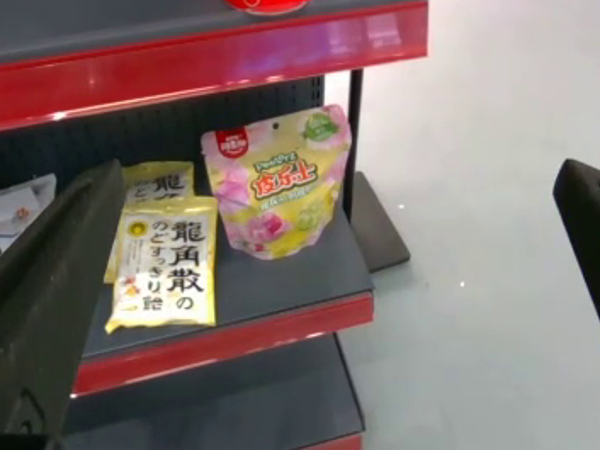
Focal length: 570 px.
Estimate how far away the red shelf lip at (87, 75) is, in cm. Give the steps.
Physical span ≈ 3.9 cm
Edge pixels: (84, 53), (94, 113)
Span in the image = √((94 - 84)² + (113 - 53)²) = 61 px
Depth = focal length · physical span / span in the image = 570 · 3.9 / 61 = 36.4 cm
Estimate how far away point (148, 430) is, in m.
1.029
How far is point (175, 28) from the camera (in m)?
0.376
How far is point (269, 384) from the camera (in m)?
1.079
